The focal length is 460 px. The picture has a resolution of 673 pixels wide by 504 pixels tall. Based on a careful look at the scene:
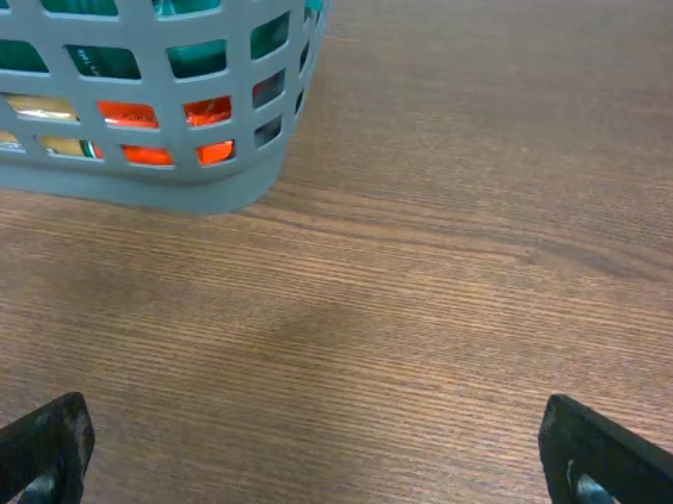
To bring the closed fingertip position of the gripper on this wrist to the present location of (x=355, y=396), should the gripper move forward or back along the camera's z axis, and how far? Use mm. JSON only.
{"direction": "forward", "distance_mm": 92}

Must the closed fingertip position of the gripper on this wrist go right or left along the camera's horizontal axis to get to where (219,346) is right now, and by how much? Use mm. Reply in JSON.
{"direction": "left", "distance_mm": 47}

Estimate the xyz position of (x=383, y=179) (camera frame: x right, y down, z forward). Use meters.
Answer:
(0.026, -0.040, 0.256)

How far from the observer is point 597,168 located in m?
0.27

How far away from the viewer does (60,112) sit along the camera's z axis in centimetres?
17.1

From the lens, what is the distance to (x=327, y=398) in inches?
7.31

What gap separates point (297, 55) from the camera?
7.11 inches

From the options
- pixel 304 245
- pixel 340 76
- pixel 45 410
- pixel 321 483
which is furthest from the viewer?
pixel 340 76

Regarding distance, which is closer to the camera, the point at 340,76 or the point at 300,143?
the point at 300,143

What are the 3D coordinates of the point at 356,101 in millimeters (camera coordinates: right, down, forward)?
(13, -98, 295)

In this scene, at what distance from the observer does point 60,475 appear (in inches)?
3.23

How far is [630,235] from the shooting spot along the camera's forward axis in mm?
242

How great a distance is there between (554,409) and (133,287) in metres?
0.18

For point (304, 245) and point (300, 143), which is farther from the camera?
point (300, 143)

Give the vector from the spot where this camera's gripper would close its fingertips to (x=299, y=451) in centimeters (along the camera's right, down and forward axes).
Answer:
(-1.0, 4.2, 7.9)

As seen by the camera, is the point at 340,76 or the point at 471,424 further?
the point at 340,76

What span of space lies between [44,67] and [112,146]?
3.8 centimetres

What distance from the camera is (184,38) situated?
13.9 centimetres

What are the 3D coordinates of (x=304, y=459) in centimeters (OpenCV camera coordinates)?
(-1.2, 7.9, 17.2)

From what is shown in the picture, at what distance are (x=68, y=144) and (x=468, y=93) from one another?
241 millimetres

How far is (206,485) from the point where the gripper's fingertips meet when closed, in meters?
0.10

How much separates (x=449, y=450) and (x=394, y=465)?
2.2 centimetres

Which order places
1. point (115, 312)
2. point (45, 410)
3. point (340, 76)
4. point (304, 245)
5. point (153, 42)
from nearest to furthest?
point (45, 410), point (153, 42), point (115, 312), point (304, 245), point (340, 76)

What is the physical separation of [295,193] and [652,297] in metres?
0.18

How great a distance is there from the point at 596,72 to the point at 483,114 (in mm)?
104

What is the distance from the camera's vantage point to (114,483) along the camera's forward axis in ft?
0.54

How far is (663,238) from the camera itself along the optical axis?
24.2cm
